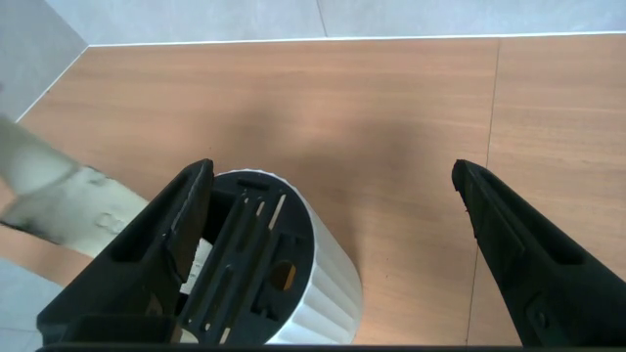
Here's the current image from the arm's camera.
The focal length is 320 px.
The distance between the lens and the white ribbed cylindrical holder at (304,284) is 209 mm.
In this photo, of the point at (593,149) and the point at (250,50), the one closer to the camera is the point at (593,149).
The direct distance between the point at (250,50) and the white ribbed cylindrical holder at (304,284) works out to 657 mm.
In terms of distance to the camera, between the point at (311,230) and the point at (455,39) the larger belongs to the point at (455,39).
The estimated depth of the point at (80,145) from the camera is 741 mm.
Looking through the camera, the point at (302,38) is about 689 mm away.
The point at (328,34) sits 661 mm from the camera.
